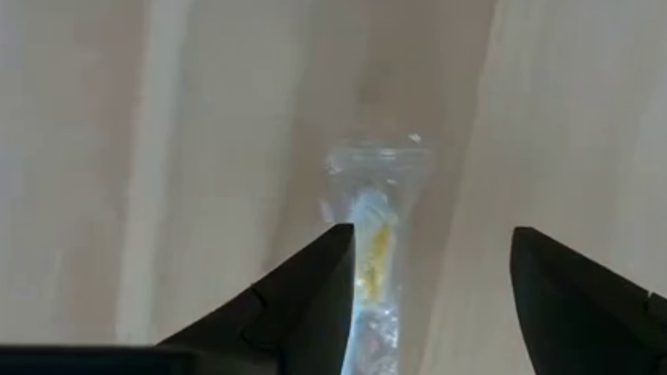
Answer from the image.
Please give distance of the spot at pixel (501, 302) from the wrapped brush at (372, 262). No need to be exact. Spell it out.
Four centimetres
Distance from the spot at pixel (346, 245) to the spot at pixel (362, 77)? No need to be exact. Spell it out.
Six centimetres
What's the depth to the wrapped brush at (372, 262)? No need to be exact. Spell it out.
Fifteen centimetres
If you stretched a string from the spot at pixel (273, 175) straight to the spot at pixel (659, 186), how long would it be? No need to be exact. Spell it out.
Eleven centimetres
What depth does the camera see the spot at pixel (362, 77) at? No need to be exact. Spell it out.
Fourteen centimetres
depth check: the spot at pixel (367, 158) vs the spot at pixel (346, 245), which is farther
The spot at pixel (367, 158)
